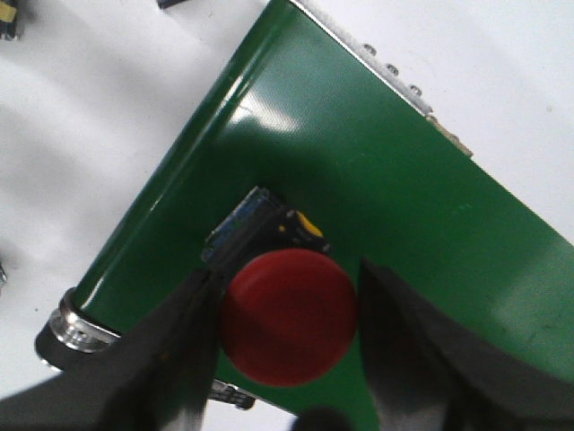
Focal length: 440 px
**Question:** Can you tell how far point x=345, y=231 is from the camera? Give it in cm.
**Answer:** 19.7 cm

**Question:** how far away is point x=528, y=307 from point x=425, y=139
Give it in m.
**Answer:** 0.114 m

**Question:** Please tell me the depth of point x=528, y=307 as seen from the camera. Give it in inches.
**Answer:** 9.1 in

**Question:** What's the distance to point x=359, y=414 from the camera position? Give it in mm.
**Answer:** 228 mm

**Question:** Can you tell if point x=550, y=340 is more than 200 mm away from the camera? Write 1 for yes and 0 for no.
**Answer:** 1

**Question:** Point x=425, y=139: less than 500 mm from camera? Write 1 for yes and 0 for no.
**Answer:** 1

